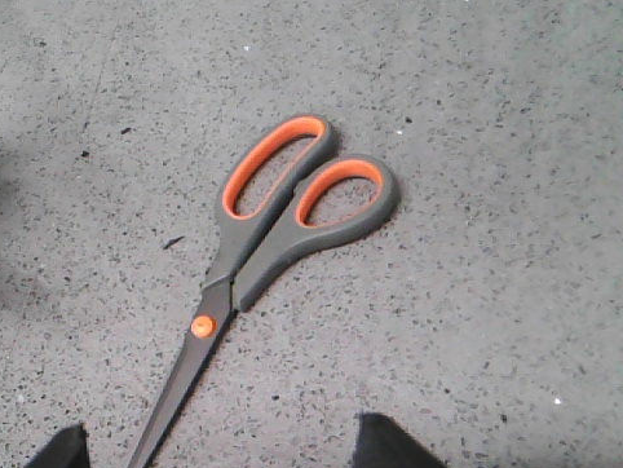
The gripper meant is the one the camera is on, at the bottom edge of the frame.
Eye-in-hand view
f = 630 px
<question>Should the TCP slide left or right to align with the scissors?</question>
<answer>right</answer>
<question>How far must the jaws travel forward to reach the level of the scissors?</question>
<answer>about 17.7 cm</answer>
